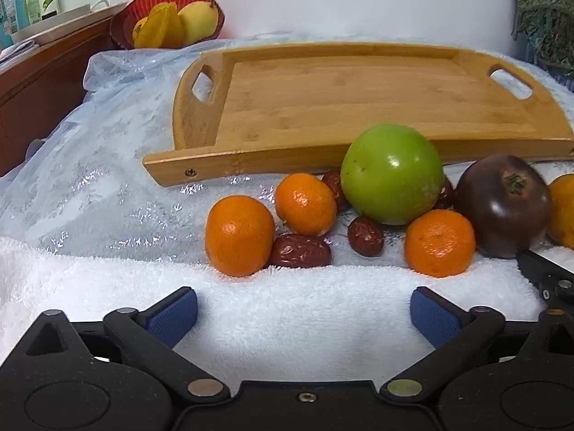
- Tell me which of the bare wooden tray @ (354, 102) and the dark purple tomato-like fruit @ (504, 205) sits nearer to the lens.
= dark purple tomato-like fruit
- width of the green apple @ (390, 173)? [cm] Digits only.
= 5.7
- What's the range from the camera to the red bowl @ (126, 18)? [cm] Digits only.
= 51.1
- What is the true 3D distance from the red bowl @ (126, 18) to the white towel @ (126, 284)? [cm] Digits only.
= 58.8
